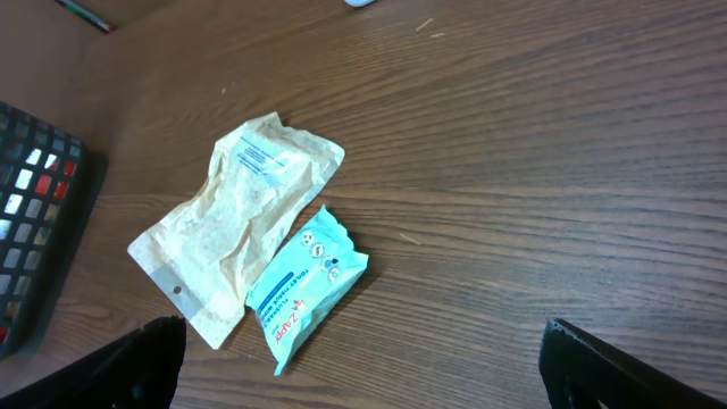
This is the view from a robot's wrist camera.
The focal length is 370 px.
- lateral move to align with the white printed packet at (202,251): Left: 6.5 in.
- end effector approach offset of the white printed packet at (202,251): 10.0 in.
